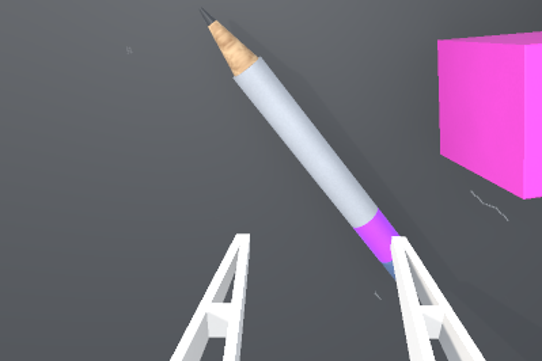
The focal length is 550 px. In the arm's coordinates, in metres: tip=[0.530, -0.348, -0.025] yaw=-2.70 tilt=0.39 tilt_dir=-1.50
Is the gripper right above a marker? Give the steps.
Marker: at (306, 143)
Spot straight below the gripper: (294, 191)
Gap right in the image ≈ 0.002 m
Gap up in the image ≈ 0.022 m
Image right, in the arm's axes = (cos(yaw), sin(yaw)) = (cos(-2.70), sin(-2.70)) = (-0.904, -0.427)
Image up, in the arm's axes = (-sin(yaw), cos(yaw)) = (0.427, -0.904)
Move = gap right × image right + gap up × image up = 0.002 × (-0.904, -0.427) + 0.022 × (0.427, -0.904) = (0.008, -0.021) m
New position = tip + move = (0.530, -0.348) + (0.008, -0.021) = (0.538, -0.369) m
Distance to move = √(0.008² + (-0.021)²) = 0.022 m
Lined up (within 0.02 m)? 0.022 ≥ 0.02, so no
